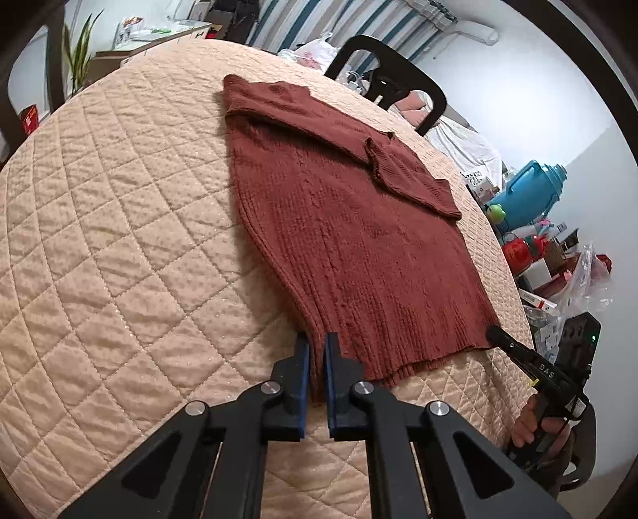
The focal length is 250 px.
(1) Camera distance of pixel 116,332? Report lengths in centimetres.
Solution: 8.5
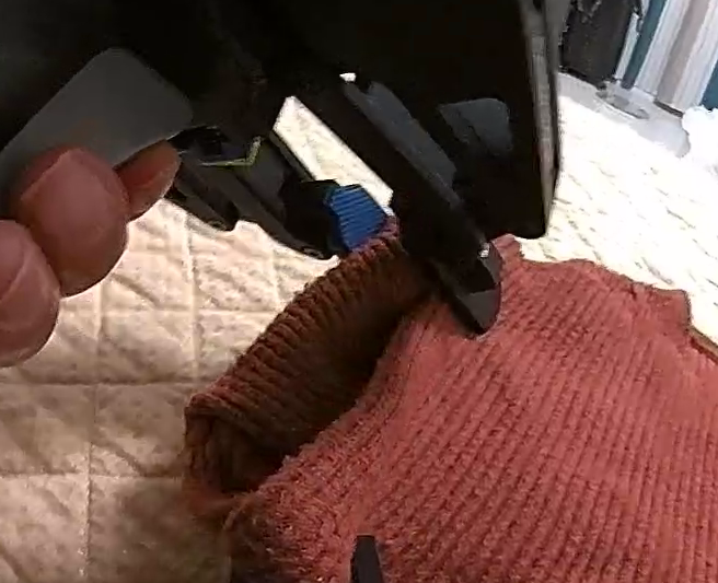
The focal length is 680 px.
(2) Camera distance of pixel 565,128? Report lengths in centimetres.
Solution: 41.9
